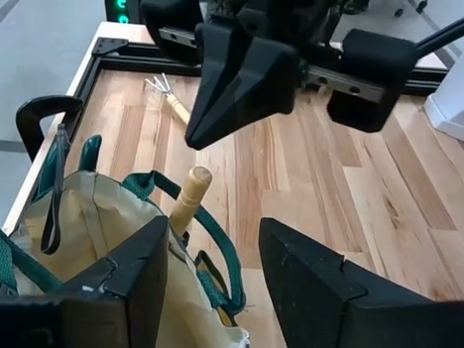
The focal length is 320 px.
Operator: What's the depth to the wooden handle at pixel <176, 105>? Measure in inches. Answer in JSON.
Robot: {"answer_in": 21.0}
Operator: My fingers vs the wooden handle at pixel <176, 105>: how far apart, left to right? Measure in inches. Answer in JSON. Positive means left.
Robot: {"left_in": 1.4}
